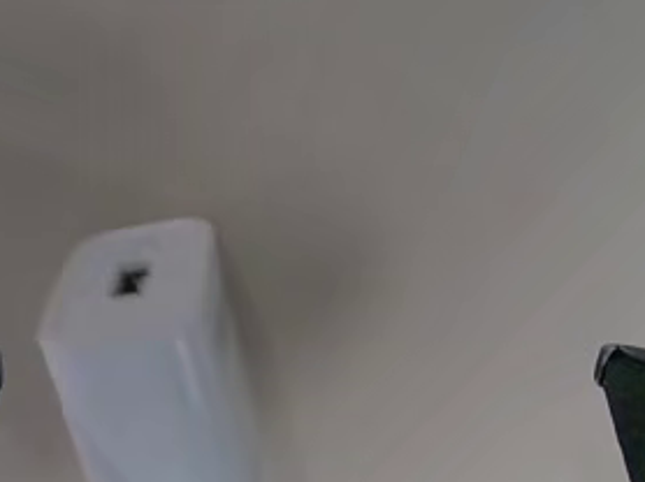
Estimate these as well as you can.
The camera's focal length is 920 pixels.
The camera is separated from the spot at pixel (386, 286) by 140 millimeters.
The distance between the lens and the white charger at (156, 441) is 108 millimeters.
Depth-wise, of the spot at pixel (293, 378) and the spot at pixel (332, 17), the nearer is the spot at pixel (332, 17).
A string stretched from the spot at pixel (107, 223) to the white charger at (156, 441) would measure 38 millimeters.
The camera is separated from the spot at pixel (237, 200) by 133 millimeters.
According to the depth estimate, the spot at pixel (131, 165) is 130 millimeters from the camera.
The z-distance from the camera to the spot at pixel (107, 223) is 132 millimeters.
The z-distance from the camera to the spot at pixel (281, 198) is 134 millimeters.
